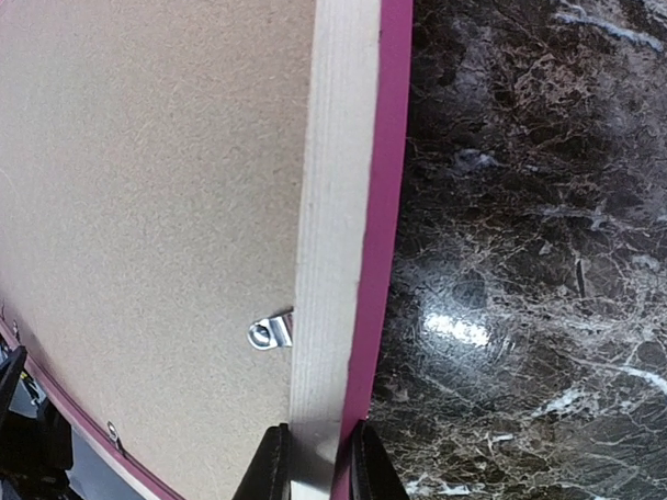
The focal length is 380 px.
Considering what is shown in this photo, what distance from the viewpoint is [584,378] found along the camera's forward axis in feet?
0.471

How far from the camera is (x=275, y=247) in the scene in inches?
4.04

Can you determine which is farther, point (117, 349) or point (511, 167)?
point (117, 349)

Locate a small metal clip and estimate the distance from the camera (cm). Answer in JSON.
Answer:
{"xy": [270, 334], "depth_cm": 10.7}

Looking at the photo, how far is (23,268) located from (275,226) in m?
0.222

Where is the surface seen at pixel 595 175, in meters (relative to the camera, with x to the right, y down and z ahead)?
(0.102, -0.029, 0.120)

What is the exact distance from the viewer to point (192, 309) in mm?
123

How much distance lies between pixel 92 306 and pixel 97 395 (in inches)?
2.44

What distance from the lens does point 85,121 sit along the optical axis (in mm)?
135

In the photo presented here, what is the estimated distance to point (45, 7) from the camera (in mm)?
138

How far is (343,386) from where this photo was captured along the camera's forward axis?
7.8 cm

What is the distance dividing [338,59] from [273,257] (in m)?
0.057

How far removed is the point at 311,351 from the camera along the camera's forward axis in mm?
79

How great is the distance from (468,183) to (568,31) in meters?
0.075

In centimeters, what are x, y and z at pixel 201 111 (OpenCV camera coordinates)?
(-4.1, -4.4, 10.7)

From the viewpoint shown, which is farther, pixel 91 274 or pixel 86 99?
pixel 91 274

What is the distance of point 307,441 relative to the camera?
0.085 metres

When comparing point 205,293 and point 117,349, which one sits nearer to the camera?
point 205,293
